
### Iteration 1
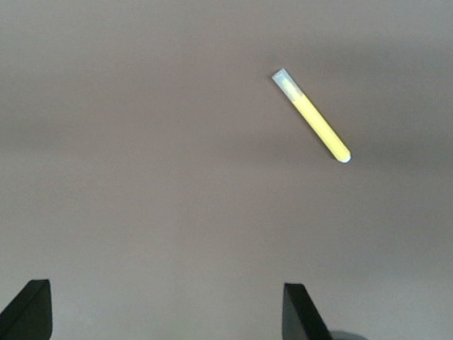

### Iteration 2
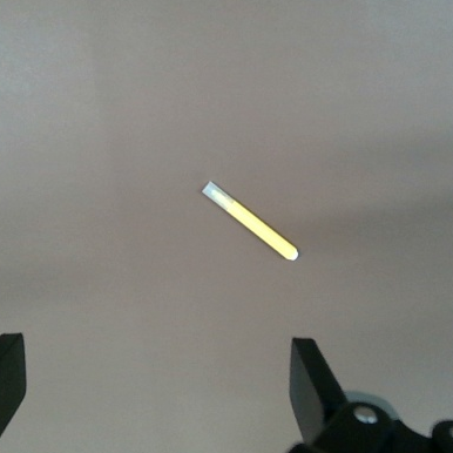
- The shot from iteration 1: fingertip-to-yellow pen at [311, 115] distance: 32 centimetres
